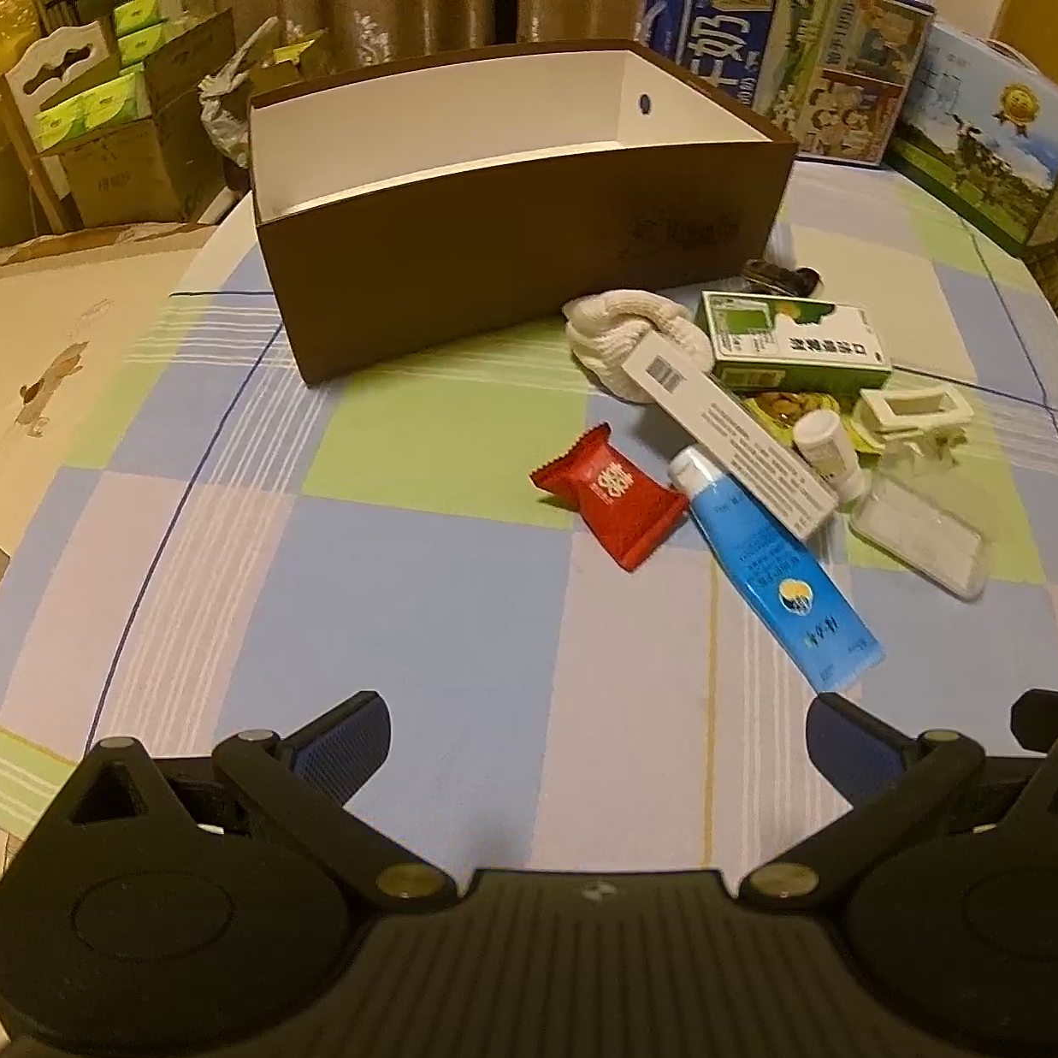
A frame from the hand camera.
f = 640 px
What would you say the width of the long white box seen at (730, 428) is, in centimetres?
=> About 2.6 centimetres, judging by the image.
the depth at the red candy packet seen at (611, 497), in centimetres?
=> Depth: 30.6 centimetres.
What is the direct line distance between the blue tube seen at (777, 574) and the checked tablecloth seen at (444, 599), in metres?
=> Around 0.161 metres.
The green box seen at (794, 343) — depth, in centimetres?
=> Roughly 35.5 centimetres from the viewpoint.
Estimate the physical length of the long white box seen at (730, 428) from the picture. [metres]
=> Around 0.127 metres long.
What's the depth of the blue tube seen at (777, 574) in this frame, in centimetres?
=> Looks like 30.5 centimetres.
